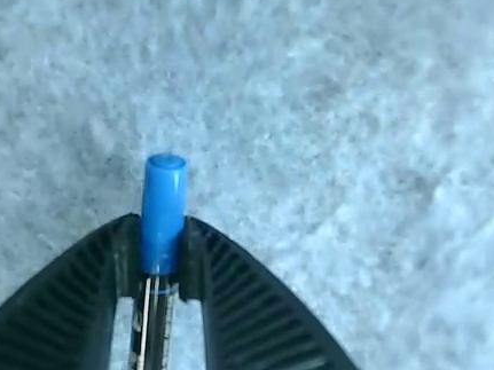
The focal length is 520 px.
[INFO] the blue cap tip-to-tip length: 0.027 m.
